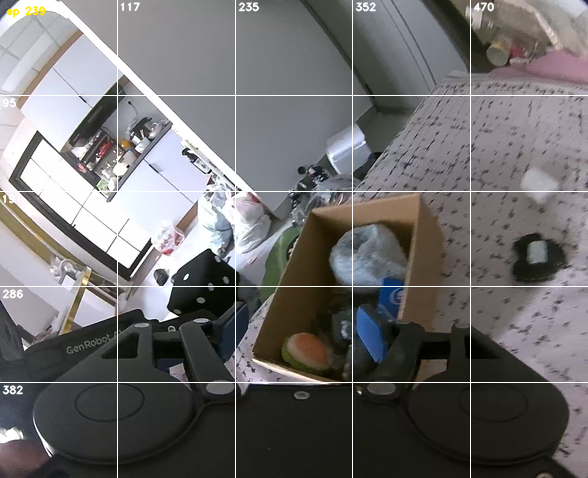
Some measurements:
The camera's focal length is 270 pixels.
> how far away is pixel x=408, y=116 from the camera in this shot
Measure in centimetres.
Its depth is about 132.9 centimetres.
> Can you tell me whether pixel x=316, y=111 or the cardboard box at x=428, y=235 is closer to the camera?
The cardboard box at x=428, y=235 is in front.
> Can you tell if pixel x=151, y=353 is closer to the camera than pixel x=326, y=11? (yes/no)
Yes
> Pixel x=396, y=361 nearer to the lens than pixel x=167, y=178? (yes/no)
Yes
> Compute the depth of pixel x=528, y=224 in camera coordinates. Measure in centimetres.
Around 24.2 centimetres.
